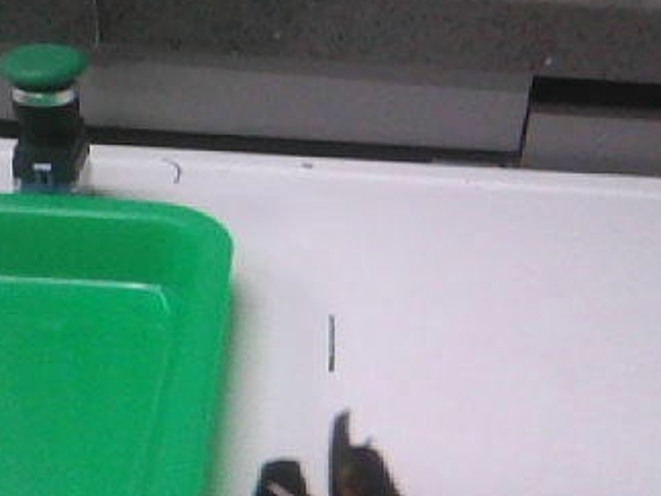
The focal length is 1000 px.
Determine whether the spot at pixel (143,376) or the spot at pixel (574,88) is closer to the camera.
The spot at pixel (143,376)
Measure the spot at pixel (143,376) to the spot at pixel (92,168), straight line. Give it in inches. No need to be exact.
About 7 inches
please estimate depth for the spot at pixel (360,1)
Give it in inches. No need to be exact.
About 20 inches
Depth reading at the spot at pixel (92,168) (inches)? No need to be exact.
About 21 inches
Find the depth of the spot at pixel (553,380). Give it in inches. No need to be exact.
About 16 inches
Is the spot at pixel (109,90) set back farther from the camera than the spot at pixel (458,450)?
Yes
